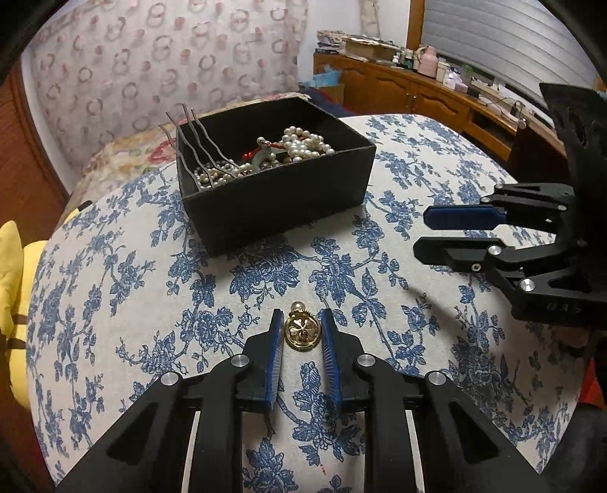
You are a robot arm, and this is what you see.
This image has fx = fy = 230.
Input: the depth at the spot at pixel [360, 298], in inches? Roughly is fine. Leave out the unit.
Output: 6
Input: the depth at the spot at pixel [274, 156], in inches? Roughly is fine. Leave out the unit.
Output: 8
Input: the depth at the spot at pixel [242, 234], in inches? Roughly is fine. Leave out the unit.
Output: 6
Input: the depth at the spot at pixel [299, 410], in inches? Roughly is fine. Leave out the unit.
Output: 4
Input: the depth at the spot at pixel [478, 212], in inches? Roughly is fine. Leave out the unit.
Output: 4
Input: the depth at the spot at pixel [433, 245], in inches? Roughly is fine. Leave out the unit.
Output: 5
